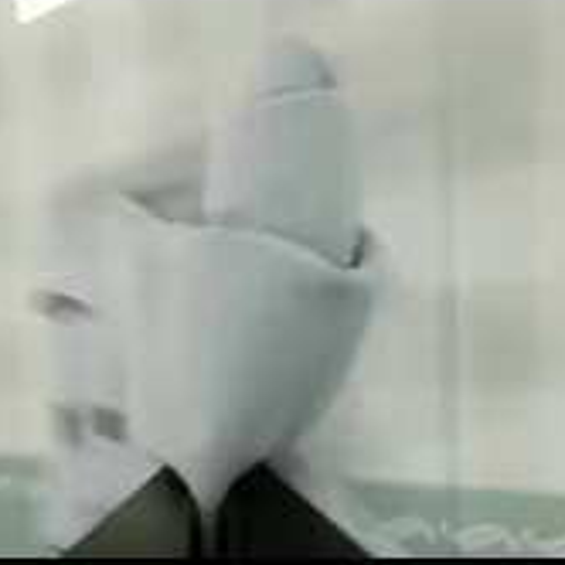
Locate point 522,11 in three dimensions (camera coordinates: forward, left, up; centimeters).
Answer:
(30.5, -8.8, 10.0)

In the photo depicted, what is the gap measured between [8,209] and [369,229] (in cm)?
25.7

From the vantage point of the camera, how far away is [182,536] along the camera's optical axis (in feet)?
0.47

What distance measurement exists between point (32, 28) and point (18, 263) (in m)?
0.14

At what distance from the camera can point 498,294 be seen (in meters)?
0.32

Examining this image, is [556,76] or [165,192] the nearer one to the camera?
[556,76]

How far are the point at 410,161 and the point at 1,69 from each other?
0.972 ft

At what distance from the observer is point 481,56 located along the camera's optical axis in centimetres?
31.4

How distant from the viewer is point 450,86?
1.057ft

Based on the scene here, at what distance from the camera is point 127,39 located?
430 millimetres

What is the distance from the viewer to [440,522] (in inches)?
12.96

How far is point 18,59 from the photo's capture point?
48.4 centimetres

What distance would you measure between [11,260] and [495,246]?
1.003 feet

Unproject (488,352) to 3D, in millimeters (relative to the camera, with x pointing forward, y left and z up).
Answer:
(318, -81, -28)

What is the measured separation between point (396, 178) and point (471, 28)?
0.06 m

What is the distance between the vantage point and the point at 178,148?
40.8cm

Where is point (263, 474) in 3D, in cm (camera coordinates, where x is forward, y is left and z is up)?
(17.2, 0.4, -4.3)

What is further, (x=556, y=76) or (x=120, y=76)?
(x=120, y=76)

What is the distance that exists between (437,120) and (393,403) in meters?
0.12

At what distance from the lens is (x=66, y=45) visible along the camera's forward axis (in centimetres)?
45.7
